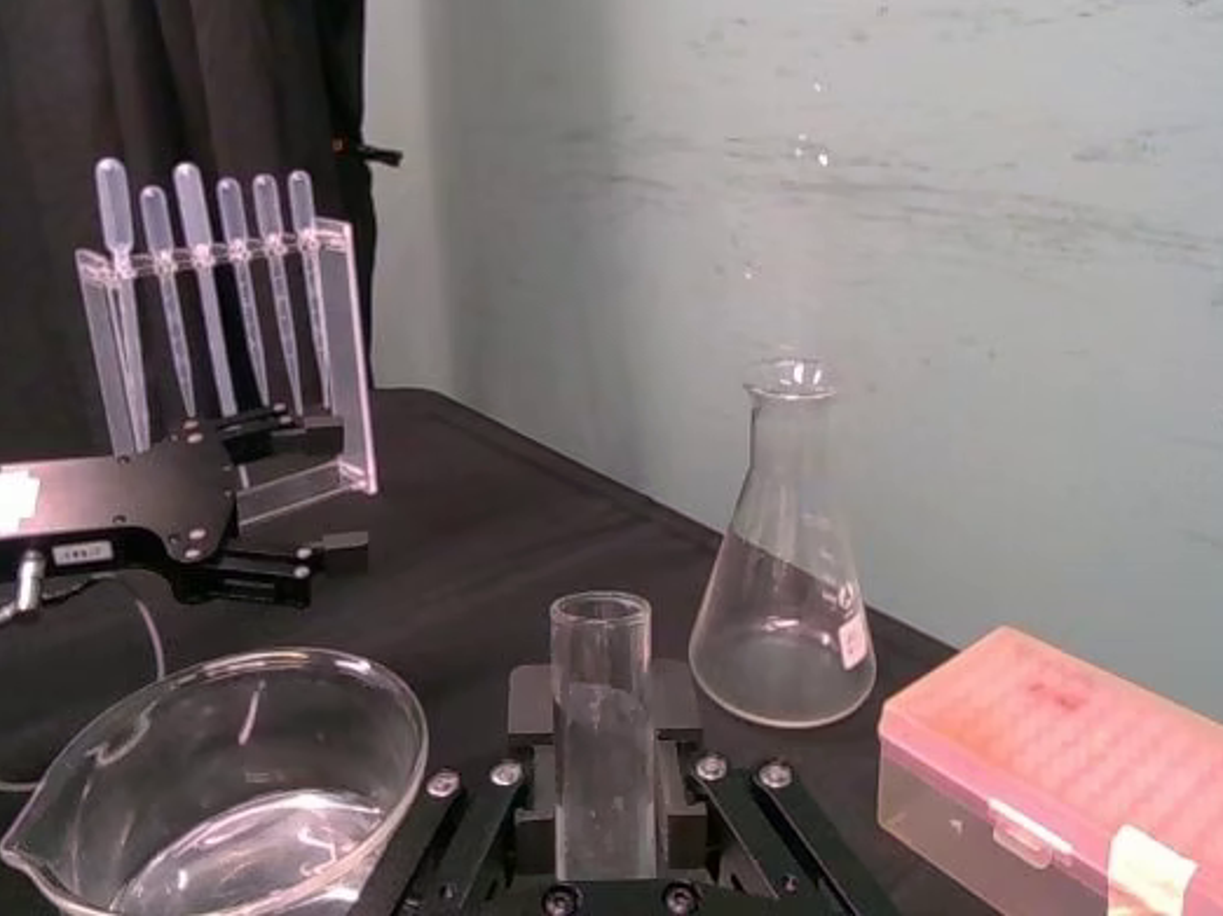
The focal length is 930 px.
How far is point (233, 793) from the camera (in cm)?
27.8
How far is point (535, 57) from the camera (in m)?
1.092
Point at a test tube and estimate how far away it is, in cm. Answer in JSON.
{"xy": [617, 781], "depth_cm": 15.2}
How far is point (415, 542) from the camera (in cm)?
59.2
